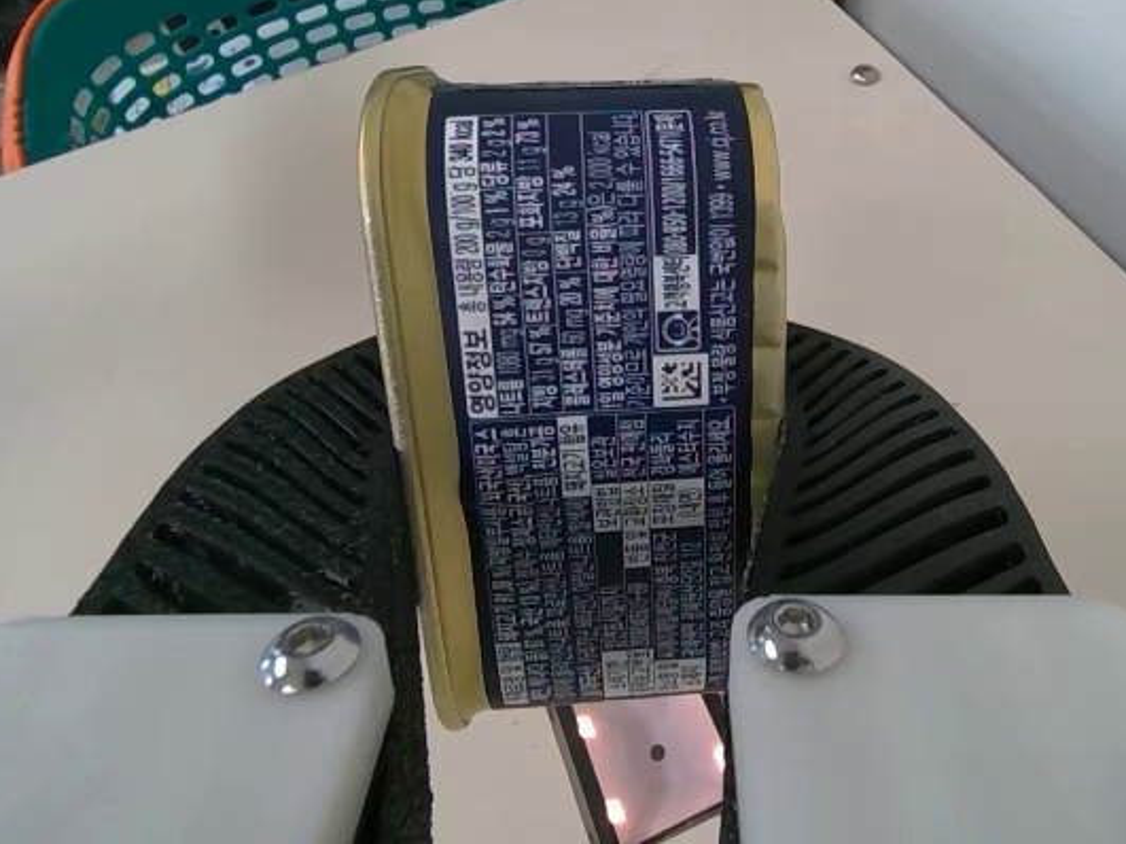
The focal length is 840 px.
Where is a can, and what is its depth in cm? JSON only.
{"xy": [573, 240], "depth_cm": 9.2}
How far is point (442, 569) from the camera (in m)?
0.101
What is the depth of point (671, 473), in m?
0.100
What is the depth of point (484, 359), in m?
0.095
